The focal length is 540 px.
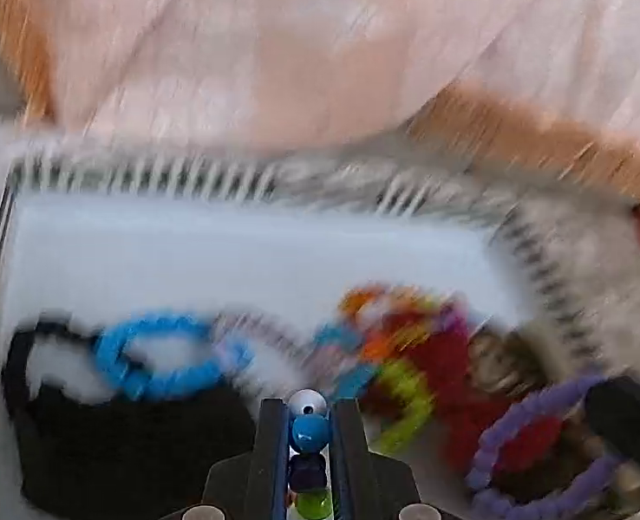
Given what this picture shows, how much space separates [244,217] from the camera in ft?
1.03

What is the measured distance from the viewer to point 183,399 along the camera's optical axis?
0.20 meters

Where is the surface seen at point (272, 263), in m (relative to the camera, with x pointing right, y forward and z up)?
(-0.027, 0.302, -0.002)

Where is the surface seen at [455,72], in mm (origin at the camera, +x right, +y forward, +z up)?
(96, 353, 133)

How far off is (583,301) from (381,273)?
0.606 ft

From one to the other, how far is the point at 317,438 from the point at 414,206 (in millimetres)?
256

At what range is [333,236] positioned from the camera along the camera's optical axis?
0.33 meters

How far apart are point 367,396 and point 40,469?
0.493 ft

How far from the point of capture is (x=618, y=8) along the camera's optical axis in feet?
1.15

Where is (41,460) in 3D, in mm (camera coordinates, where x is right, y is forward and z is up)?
(-92, 151, -65)

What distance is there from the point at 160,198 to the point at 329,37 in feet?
0.50

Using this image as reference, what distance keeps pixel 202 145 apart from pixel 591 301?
32.2 centimetres

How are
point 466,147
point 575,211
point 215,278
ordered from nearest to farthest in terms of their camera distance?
1. point 215,278
2. point 466,147
3. point 575,211

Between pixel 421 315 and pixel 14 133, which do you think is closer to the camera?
pixel 421 315

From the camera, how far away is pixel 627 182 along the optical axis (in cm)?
45.5

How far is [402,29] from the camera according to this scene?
12.97 inches

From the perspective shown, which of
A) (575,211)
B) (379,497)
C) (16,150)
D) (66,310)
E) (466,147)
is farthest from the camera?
(575,211)

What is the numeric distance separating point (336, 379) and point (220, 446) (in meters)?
0.08

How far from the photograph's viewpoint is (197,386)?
0.704 feet

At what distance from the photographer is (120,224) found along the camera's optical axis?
0.28 meters

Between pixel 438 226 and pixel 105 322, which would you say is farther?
pixel 438 226

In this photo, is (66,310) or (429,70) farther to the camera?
(429,70)

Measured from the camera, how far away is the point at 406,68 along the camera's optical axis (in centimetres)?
34.4
